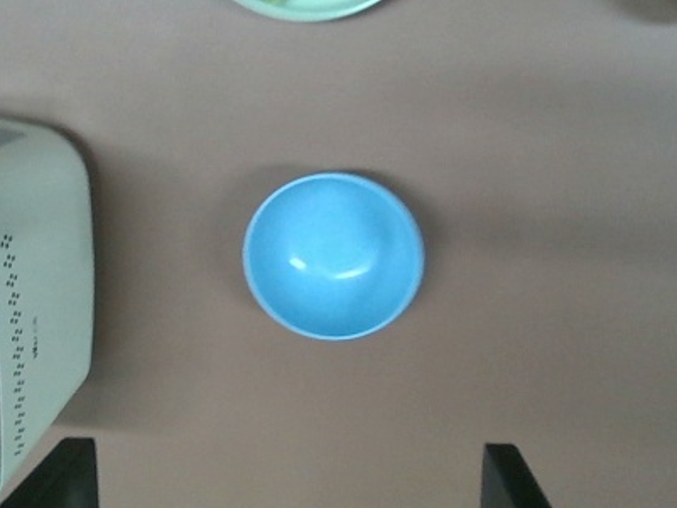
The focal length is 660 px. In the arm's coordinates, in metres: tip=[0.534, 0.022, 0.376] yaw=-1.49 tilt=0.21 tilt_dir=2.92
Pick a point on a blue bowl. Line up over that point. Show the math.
Blue bowl: pixel (333, 242)
Going straight down, the gripper lands at: (348, 178)
Error right in the picture ≈ -0.014 m
Error up in the picture ≈ -0.059 m
Picture right, in the arm's axes = (cos(yaw), sin(yaw)) = (cos(-1.49), sin(-1.49)) = (0.081, -0.997)
Picture up, in the arm's axes = (-sin(yaw), cos(yaw)) = (0.997, 0.081)
Move = error right × picture right + error up × picture up = -0.014 × (0.081, -0.997) + (-0.059) × (0.997, 0.081) = (-0.060, 0.009) m
Goal = tip + move = (0.534, 0.022) + (-0.060, 0.009) = (0.474, 0.031) m
Distance to move = √((-0.060)² + 0.009²) = 0.061 m
Lined up before moving (within 0.02 m)? 0.061 ≥ 0.02, so no
